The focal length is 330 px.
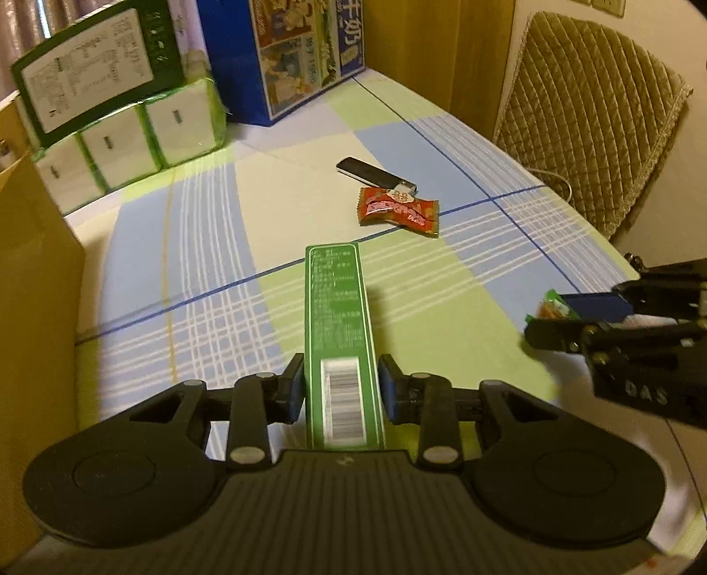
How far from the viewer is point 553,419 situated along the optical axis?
0.212 feet

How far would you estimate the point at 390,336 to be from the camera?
0.205 meters

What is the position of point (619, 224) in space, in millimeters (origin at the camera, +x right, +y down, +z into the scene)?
(577, -117, 505)

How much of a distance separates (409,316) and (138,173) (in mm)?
356

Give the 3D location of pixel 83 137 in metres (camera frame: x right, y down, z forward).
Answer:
(-0.300, -0.163, 0.263)

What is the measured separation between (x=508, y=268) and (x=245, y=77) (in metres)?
0.366

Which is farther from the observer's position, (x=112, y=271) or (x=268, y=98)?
(x=268, y=98)

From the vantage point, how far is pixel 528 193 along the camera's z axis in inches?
11.54

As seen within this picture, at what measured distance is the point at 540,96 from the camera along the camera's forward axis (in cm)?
58.8

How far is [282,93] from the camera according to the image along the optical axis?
1.252ft

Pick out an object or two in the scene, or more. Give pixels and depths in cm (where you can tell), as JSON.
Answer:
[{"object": "quilted chair", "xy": [592, 102], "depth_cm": 46.9}, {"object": "long green box", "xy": [339, 327], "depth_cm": 14.1}, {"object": "red snack packet", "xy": [397, 210], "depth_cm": 25.5}, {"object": "candy", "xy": [552, 307], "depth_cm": 17.5}, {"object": "black lighter", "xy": [374, 175], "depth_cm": 29.8}, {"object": "brown cardboard box", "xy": [31, 274]}]

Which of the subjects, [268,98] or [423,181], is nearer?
[423,181]

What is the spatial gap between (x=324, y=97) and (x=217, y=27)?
7.94 inches

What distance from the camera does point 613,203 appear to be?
0.508m

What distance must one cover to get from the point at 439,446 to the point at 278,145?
14.41 inches

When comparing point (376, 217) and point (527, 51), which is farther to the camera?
point (527, 51)

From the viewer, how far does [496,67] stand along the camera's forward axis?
0.691 m

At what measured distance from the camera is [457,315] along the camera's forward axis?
21.2 centimetres
